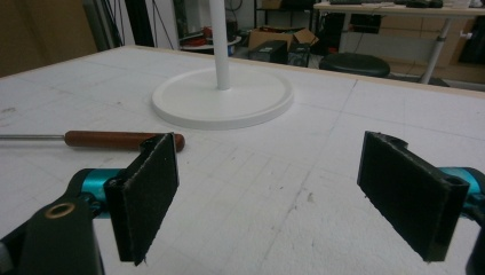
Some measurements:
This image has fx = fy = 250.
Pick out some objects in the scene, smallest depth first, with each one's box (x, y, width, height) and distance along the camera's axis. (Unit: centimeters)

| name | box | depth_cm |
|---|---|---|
| wooden desk | [0, 47, 485, 228] | 20.5 |
| wooden handle screwdriver | [0, 131, 185, 21] | 25.6 |
| white round base stand | [152, 68, 141, 61] | 34.2 |
| black round stool | [319, 53, 71, 25] | 115.0 |
| cardboard box | [0, 0, 97, 77] | 154.9 |
| wooden desk | [313, 2, 172, 82] | 167.1 |
| black box | [249, 40, 39, 24] | 176.4 |
| black box | [287, 44, 23, 24] | 178.6 |
| cardboard box | [379, 16, 88, 52] | 192.5 |
| cardboard box | [248, 26, 70, 24] | 273.0 |

